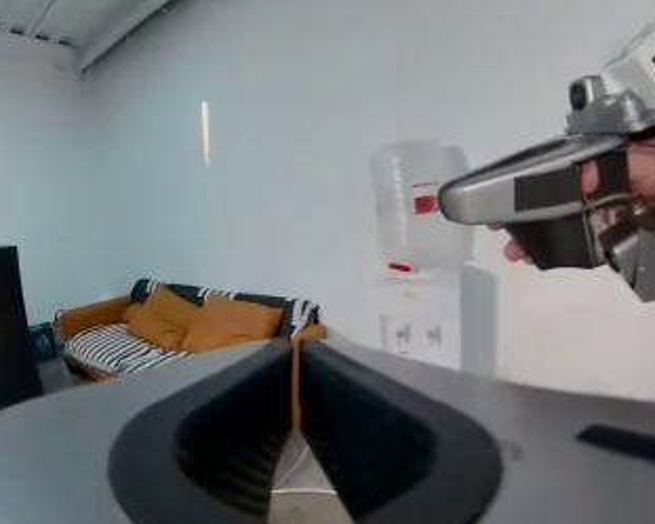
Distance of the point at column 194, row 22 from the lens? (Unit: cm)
169.6 cm.
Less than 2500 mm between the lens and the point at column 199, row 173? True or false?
True.
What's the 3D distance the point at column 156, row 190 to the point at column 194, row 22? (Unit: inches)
51.4 in.
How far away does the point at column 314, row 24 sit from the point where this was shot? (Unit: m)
1.340 m.
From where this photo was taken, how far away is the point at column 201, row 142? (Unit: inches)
73.3 in.
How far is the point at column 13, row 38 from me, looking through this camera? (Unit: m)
1.565 m.
